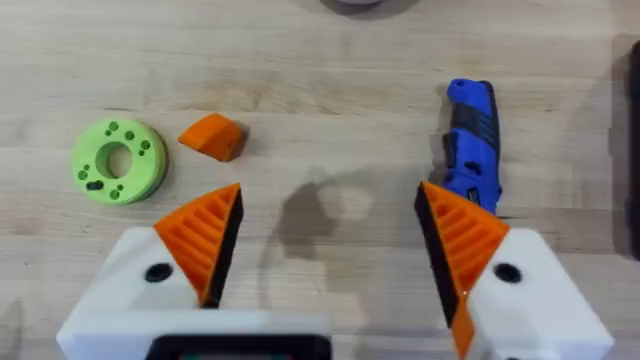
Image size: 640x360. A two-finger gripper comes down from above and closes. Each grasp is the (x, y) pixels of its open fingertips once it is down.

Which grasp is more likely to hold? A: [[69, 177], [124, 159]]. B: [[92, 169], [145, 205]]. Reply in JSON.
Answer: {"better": "A", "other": "finger_hits_object"}

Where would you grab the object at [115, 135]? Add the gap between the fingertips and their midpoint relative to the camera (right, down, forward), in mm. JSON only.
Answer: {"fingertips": [[123, 160], [136, 112]], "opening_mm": 53, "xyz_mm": [-203, -40, 382]}

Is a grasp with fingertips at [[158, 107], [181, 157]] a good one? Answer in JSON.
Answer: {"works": false, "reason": "slips"}

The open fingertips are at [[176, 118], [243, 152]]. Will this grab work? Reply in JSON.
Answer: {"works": true}

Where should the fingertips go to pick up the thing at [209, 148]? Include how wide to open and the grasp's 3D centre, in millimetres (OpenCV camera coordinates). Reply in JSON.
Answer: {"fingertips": [[174, 168], [241, 106]], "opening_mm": 82, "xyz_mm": [-105, -34, 330]}

